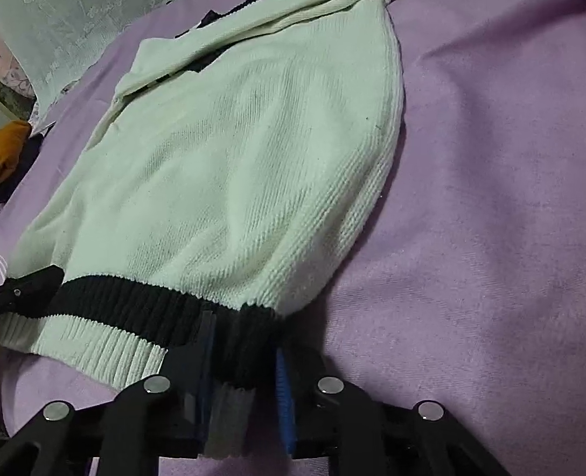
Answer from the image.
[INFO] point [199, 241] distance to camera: 0.14 m
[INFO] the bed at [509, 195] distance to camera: 0.09 m
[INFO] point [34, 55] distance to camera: 0.81 m
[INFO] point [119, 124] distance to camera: 0.30 m
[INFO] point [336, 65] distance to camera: 0.17 m
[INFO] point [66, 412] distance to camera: 0.06 m
